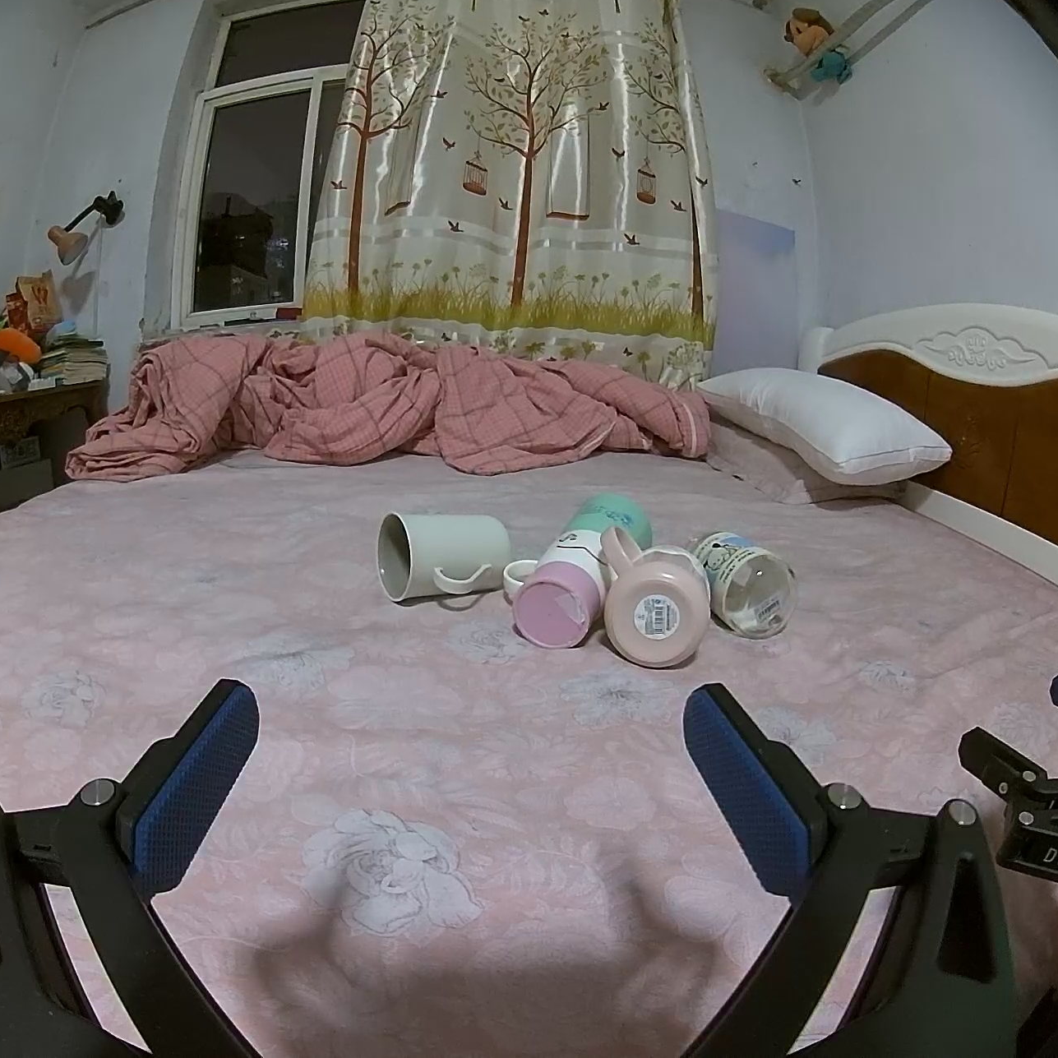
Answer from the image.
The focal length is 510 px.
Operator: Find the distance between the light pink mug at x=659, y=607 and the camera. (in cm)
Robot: 35.6 centimeters
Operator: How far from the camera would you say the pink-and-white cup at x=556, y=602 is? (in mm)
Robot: 390 millimeters
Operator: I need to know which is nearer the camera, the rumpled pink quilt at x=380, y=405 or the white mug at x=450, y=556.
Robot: the white mug
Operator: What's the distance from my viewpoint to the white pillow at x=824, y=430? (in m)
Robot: 0.814 meters
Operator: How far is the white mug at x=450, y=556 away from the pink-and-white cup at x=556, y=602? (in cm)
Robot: 11.2 centimeters
